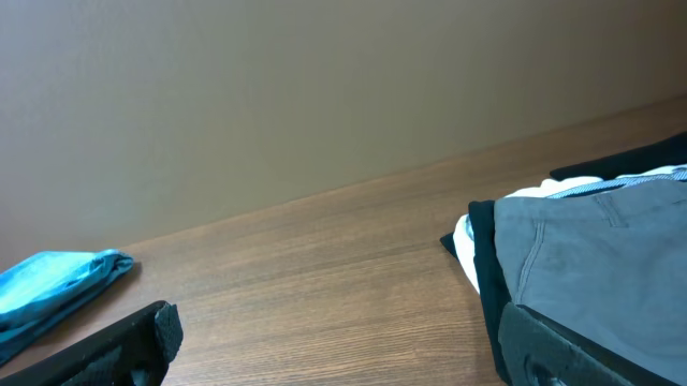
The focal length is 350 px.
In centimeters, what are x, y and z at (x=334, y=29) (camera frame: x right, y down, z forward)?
(-0.9, -23.7, 50.6)

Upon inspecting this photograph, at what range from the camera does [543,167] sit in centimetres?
47.7

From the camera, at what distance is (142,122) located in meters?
0.593

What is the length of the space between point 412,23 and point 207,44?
0.307 m

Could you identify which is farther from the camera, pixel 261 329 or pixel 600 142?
pixel 600 142

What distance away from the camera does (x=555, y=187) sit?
15.49 inches

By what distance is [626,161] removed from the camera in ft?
1.347

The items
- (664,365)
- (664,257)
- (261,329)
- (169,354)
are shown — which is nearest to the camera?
(169,354)

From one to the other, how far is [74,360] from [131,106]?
2.053 feet

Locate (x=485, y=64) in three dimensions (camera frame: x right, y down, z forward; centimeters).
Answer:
(21.8, -19.0, 51.8)

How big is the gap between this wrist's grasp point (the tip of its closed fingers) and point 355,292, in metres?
0.295

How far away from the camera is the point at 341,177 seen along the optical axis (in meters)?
0.622

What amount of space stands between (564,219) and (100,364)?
378 millimetres

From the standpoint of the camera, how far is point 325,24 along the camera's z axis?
503 millimetres

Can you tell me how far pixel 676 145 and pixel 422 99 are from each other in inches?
12.38

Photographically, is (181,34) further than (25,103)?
No

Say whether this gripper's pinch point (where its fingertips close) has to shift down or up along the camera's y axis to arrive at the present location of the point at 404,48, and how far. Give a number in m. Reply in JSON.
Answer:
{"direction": "up", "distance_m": 0.246}

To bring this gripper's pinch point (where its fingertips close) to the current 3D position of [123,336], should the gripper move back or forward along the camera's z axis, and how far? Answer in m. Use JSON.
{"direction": "back", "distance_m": 0.022}

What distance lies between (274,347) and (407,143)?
1.254 ft

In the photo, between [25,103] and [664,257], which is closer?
[664,257]

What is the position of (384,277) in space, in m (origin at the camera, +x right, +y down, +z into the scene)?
(0.049, 0.095, 0.386)

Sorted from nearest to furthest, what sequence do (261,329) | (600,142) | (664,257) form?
(664,257)
(261,329)
(600,142)

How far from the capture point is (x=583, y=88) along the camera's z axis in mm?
527

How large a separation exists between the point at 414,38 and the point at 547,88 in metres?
0.221

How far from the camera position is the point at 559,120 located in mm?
553

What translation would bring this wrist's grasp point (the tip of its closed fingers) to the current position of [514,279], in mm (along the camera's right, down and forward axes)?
(138, 35, 179)

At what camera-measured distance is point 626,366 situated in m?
0.062
